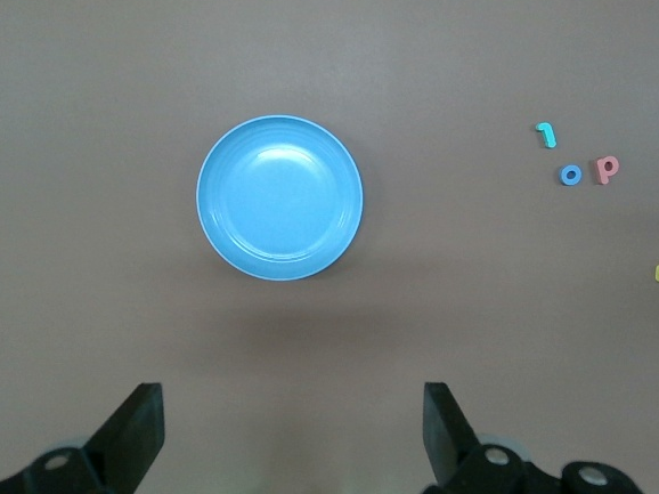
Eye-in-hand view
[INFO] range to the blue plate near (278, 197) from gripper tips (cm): 39
